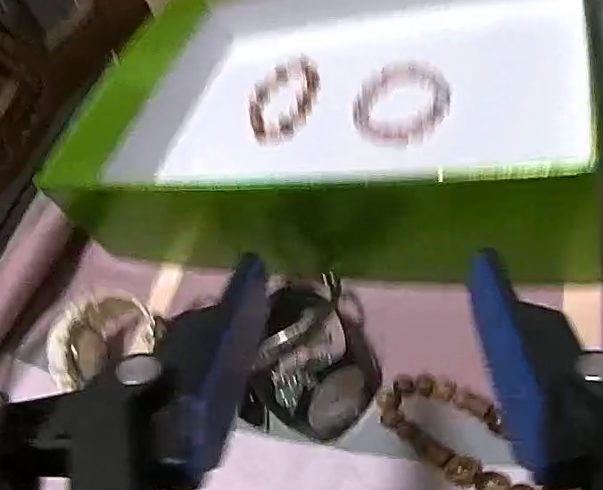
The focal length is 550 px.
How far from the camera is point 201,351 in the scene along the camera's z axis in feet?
0.297

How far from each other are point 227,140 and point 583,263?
234 mm

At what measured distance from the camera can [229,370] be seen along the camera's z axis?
0.092 m

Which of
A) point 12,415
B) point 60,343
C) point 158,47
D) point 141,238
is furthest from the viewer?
point 158,47

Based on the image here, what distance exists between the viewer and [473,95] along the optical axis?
27.1 cm

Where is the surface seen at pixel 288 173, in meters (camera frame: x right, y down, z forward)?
(-0.007, -0.039, 0.302)

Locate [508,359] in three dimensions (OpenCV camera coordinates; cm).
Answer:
(3.5, 2.1, 8.9)

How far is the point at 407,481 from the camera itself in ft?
0.611

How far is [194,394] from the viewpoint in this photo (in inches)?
3.18

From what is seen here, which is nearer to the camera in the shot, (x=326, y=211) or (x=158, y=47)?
(x=326, y=211)

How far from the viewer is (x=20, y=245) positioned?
31.3cm

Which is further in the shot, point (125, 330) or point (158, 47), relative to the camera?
point (158, 47)

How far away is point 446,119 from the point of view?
0.271 m

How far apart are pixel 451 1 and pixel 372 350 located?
22.6cm

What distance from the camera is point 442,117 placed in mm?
273

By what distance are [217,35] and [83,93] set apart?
0.115 m

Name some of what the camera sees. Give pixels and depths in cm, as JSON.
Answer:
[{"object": "dark watch", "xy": [330, 385], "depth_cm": 19.4}]

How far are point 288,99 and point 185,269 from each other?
0.415 ft
